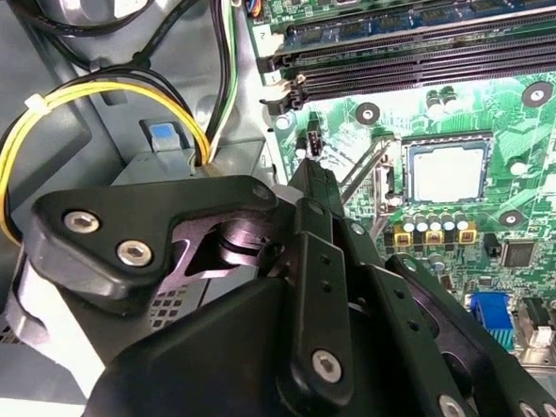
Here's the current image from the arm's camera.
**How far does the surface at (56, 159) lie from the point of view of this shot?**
Approximately 194 mm.

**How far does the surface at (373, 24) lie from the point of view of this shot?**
Approximately 138 mm.

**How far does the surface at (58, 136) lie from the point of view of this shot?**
Approximately 194 mm.

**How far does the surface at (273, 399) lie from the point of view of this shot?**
Approximately 62 mm.

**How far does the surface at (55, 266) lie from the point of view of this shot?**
Approximately 68 mm.

